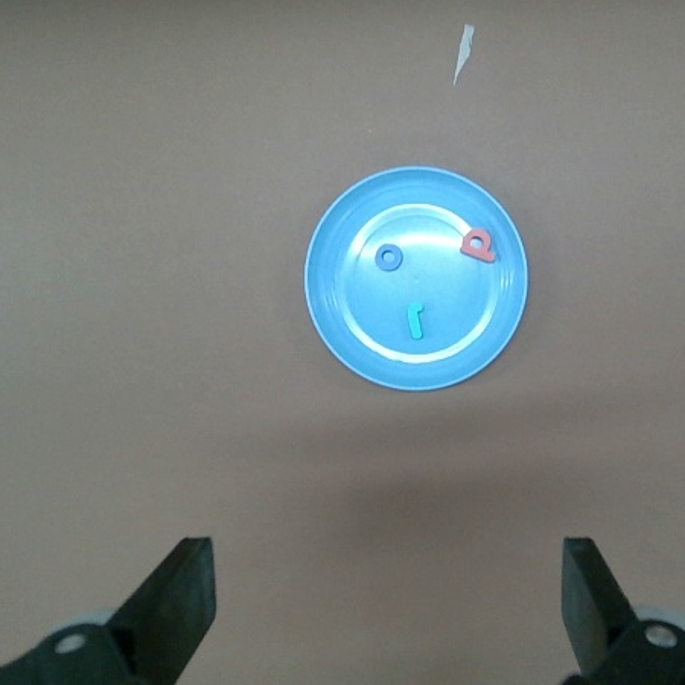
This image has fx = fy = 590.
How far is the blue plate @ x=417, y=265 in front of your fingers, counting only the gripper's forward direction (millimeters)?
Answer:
About 384 mm along the axis.
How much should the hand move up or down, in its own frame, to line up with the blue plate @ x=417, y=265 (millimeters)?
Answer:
It's 84 mm up in the gripper's frame.
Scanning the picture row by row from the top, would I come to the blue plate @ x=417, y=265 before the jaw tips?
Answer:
Yes.
